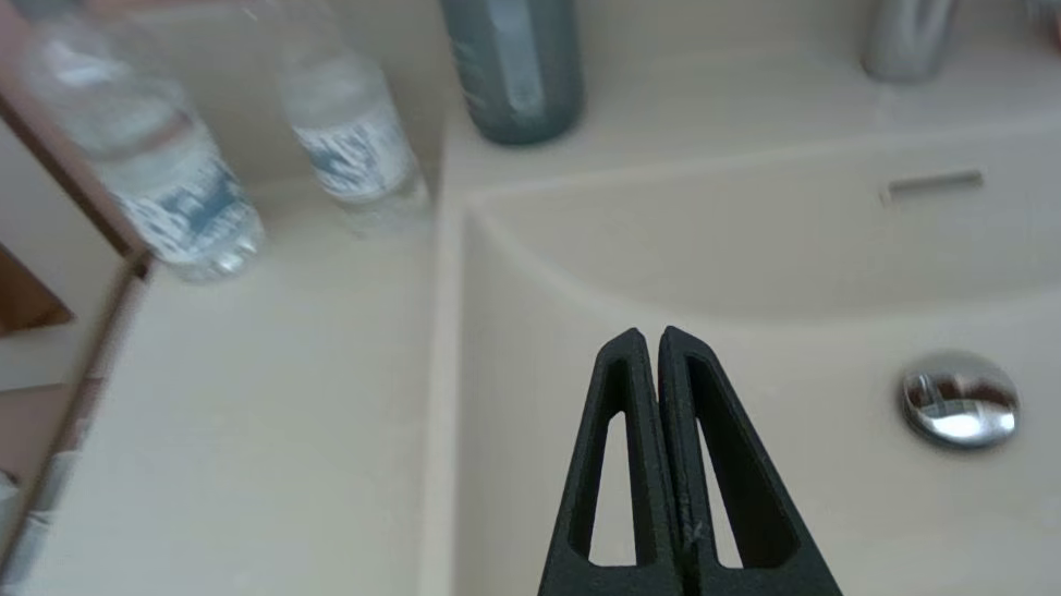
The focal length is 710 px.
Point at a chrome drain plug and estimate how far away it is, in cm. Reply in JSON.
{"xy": [959, 400], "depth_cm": 43.2}
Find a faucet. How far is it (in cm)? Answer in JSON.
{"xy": [910, 29], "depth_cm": 42.4}
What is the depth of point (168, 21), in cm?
43.2
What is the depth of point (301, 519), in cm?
37.4
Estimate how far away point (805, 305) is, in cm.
48.2
